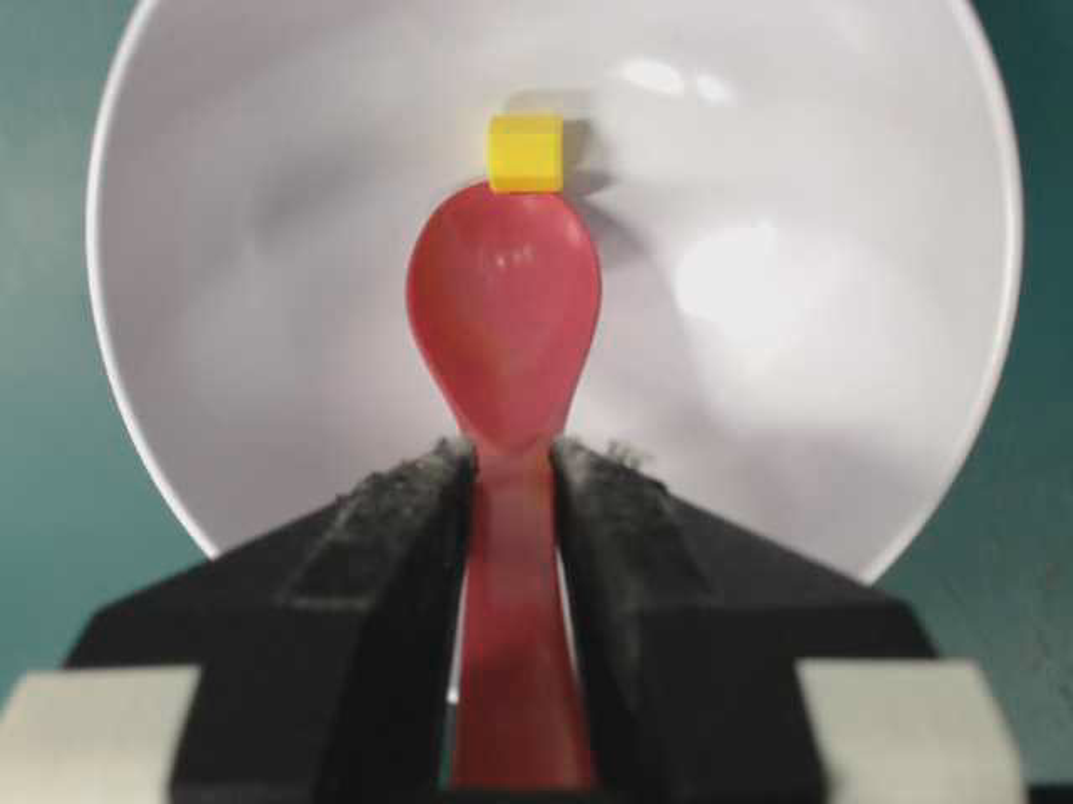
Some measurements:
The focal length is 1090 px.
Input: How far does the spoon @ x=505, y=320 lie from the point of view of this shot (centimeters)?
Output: Approximately 18.6 cm
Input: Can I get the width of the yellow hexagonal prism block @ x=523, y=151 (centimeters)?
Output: Approximately 1.4 cm
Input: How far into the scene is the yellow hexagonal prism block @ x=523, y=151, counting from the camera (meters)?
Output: Approximately 0.198 m
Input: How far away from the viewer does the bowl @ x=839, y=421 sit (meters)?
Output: Approximately 0.197 m
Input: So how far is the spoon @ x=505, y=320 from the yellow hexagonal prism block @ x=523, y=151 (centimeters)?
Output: Approximately 3.4 cm
